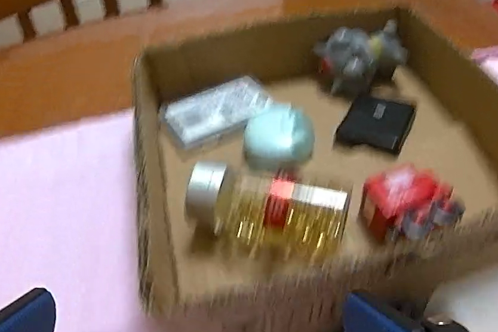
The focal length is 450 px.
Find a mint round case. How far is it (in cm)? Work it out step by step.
Location: (277, 136)
Opposite edges: (243, 138), (314, 138)
Apparent size = 314 - 243 = 71 px
Actual size ≈ 5.1 cm
Distance from the camera = focal length * actual size / apparent size = 450 * 5.1 / 71 = 32.3 cm
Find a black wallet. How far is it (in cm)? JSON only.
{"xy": [375, 124], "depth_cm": 31.5}
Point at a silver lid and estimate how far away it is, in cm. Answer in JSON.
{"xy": [207, 192], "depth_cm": 25.1}
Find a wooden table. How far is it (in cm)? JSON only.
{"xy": [62, 55], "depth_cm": 53.4}
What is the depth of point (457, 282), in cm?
20.7
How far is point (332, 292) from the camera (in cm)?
19.3
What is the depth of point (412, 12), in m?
0.345
